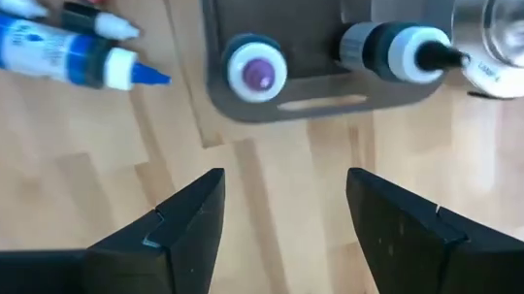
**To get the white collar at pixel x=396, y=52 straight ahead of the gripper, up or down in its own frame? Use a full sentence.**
In gripper coordinates, pointing straight at the white collar at pixel x=396, y=52 requires the gripper to move up.

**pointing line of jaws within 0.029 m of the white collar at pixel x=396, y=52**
No.

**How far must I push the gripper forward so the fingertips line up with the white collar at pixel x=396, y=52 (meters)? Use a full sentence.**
Along the tool axis, the white collar at pixel x=396, y=52 sits beyond the tool tip by 0.072 m.

